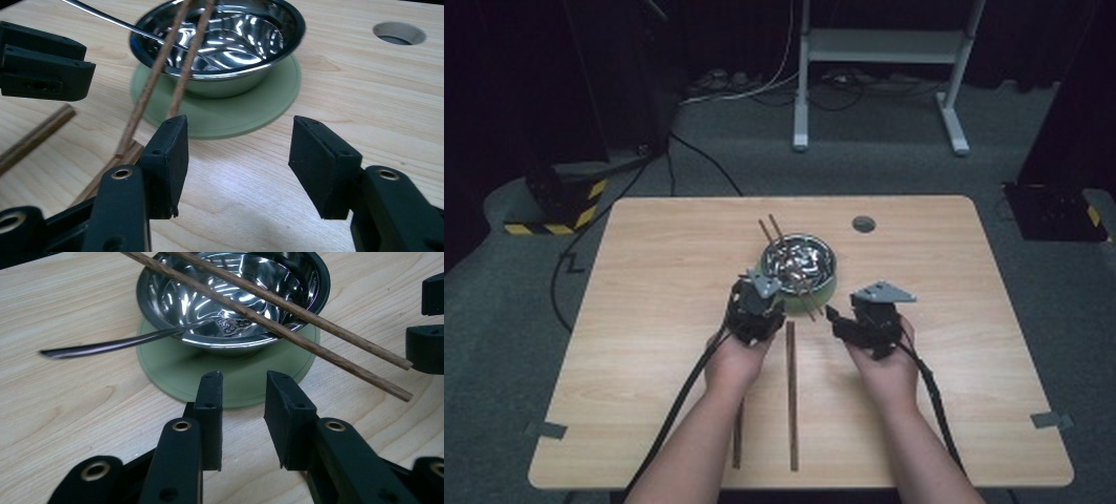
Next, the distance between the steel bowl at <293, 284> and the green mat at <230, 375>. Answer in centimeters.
9.0

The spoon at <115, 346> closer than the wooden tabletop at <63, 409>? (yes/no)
yes

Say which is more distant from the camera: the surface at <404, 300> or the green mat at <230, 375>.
surface at <404, 300>

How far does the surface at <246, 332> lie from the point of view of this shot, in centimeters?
19.0

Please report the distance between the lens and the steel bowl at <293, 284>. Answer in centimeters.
18.3

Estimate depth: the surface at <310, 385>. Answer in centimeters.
17.1

